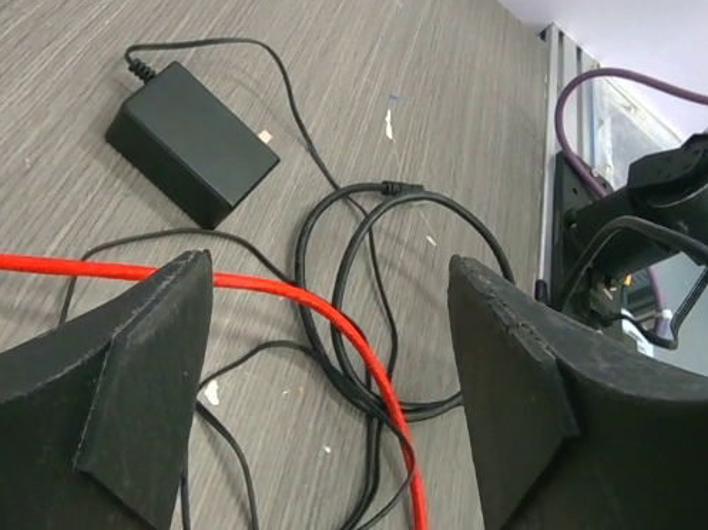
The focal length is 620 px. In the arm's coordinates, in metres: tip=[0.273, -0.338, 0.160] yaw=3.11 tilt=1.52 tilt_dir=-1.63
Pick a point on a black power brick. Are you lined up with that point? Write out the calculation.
Black power brick: pixel (177, 131)
Spot straight below the gripper: (139, 416)
Offset right in the picture ~ -0.017 m (as if seen from straight overhead; perspective puts the point's pixel right of the landing spot)
Offset up in the picture ~ 0.120 m
Picture right, in the arm's axes = (cos(yaw), sin(yaw)) = (cos(3.11), sin(3.11)) = (-1.000, 0.032)
Picture up, in the arm's axes = (-sin(yaw), cos(yaw)) = (-0.032, -1.000)
Move = offset right * picture right + offset up * picture up = -0.017 * (-1.000, 0.032) + 0.120 * (-0.032, -1.000) = (0.013, -0.121) m
New position = tip + move = (0.273, -0.338) + (0.013, -0.121) = (0.286, -0.459) m
Length of the move = sqrt(0.013**2 + (-0.121)**2) = 0.122 m
Lined up (within 0.02 m)? 0.122 >= 0.02, so no
